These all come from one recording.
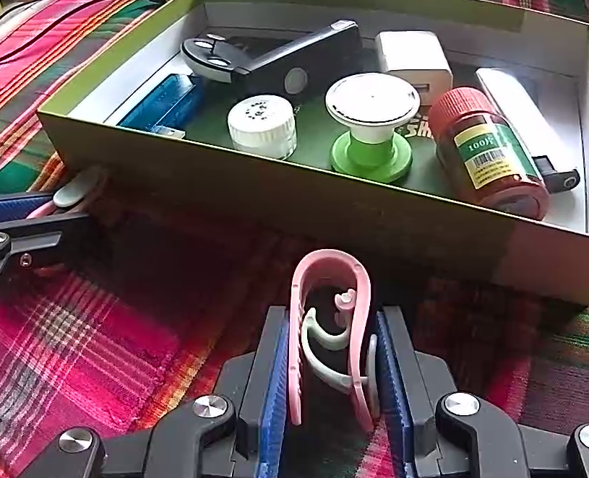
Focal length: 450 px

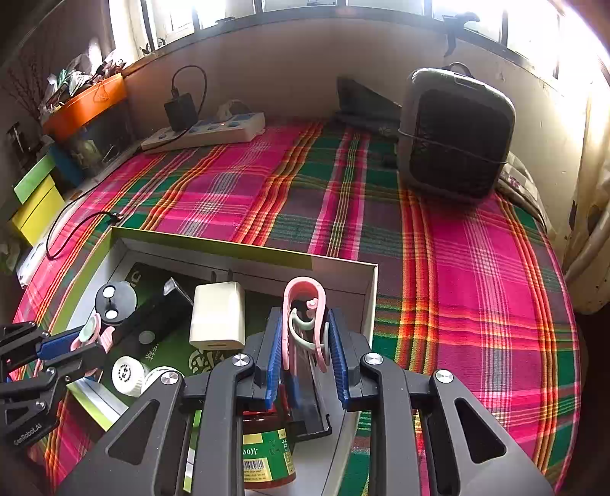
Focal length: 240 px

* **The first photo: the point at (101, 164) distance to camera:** 18 cm
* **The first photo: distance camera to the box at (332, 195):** 14 cm
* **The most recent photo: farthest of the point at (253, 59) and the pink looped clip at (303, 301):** the point at (253, 59)
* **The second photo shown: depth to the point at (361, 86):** 28 cm
